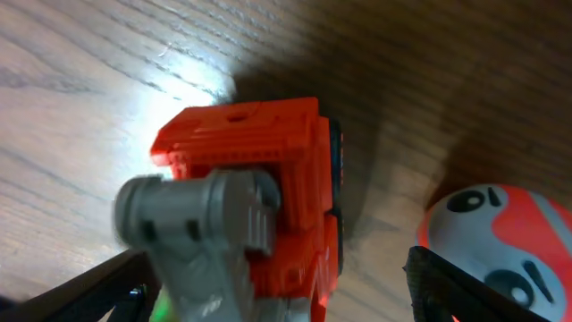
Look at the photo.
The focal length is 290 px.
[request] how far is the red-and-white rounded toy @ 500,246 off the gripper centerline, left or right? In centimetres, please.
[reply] right 6.9
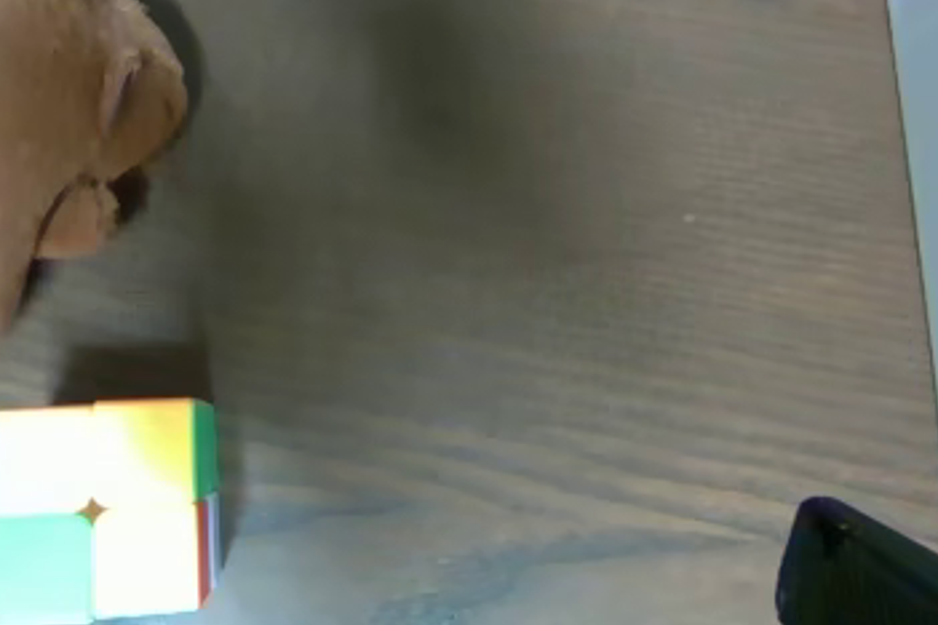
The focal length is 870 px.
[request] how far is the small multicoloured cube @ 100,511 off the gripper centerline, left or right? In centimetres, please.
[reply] left 6.1
